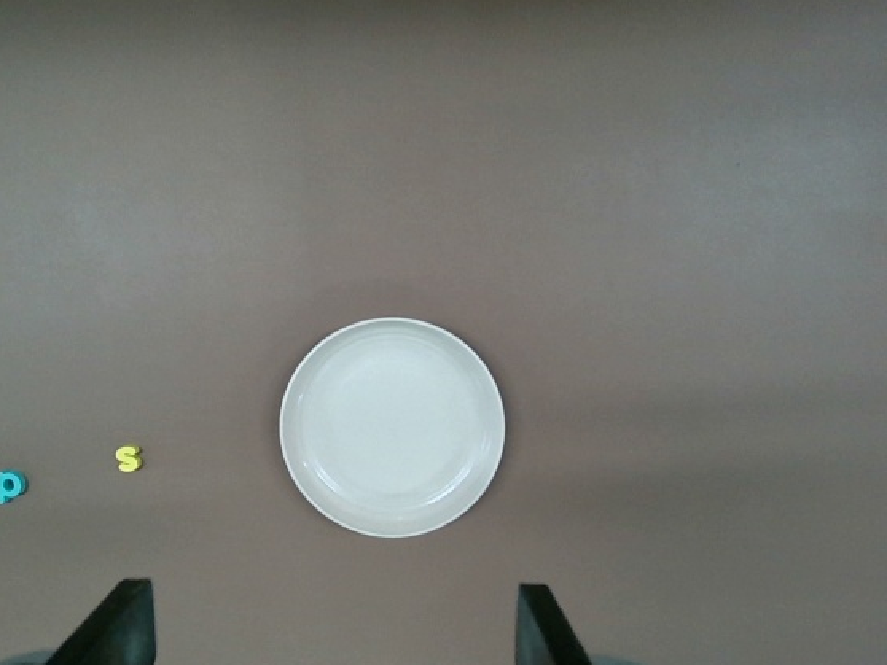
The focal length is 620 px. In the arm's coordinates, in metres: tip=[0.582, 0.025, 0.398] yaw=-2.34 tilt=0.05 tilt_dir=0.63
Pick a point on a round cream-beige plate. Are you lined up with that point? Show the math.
Round cream-beige plate: pixel (394, 427)
Where the gripper would land: (388, 392)
Error right in the image: about 0.004 m
Error up in the image: about -0.032 m
Image right, in the arm's axes = (cos(yaw), sin(yaw)) = (cos(-2.34), sin(-2.34)) = (-0.696, -0.718)
Image up, in the arm's axes = (-sin(yaw), cos(yaw)) = (0.718, -0.696)
Move = error right * image right + error up * image up = 0.004 * (-0.696, -0.718) + (-0.032) * (0.718, -0.696) = (-0.026, 0.019) m
Target = tip + move = (0.582, 0.025) + (-0.026, 0.019) = (0.556, 0.044) m
Length of the move = sqrt((-0.026)^2 + 0.019^2) = 0.032 m
Lined up (within 0.02 m)? 0.032 >= 0.02, so no
